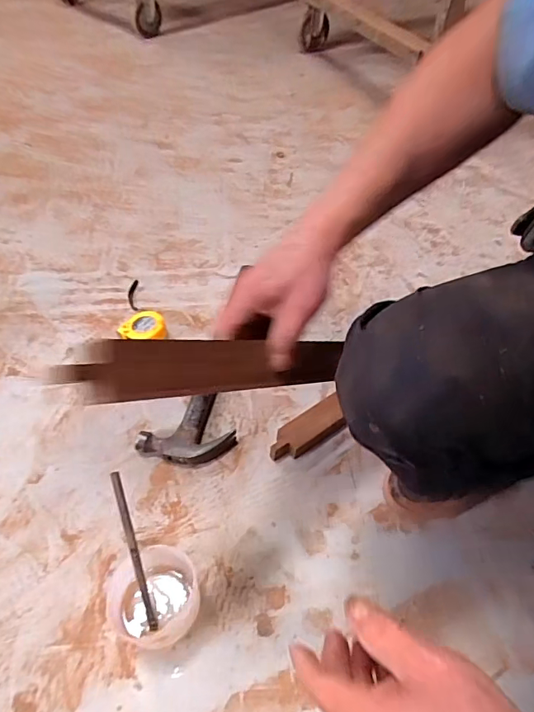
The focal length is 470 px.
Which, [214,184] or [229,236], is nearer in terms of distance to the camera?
[229,236]

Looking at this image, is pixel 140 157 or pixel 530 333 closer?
pixel 530 333

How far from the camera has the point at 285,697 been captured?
48.6cm

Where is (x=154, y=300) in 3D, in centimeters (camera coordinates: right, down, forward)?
(-21.0, -10.0, 84.7)

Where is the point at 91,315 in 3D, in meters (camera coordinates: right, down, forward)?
(-0.316, -0.071, 0.817)

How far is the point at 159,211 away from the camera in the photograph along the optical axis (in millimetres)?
1008

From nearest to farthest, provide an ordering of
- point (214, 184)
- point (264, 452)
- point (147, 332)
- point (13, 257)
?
point (264, 452)
point (147, 332)
point (13, 257)
point (214, 184)

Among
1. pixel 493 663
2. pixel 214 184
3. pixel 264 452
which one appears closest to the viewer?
pixel 493 663

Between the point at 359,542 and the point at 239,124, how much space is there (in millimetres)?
1116

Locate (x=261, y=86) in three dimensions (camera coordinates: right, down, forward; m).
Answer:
(-0.028, -0.808, 1.437)

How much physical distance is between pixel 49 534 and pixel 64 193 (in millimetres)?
766

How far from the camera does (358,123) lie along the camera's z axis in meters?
1.298

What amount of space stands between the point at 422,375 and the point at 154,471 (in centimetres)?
45.7

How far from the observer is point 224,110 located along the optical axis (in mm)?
1318

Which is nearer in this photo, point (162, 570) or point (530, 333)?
point (530, 333)

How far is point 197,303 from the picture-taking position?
0.850 meters

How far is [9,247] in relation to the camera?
91.8 centimetres

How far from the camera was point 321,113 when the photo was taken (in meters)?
1.350

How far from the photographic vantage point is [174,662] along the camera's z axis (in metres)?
0.499

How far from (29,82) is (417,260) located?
1.230m

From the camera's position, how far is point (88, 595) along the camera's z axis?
536 millimetres

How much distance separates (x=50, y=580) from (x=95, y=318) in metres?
0.432

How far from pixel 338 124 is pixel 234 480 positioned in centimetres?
106.5
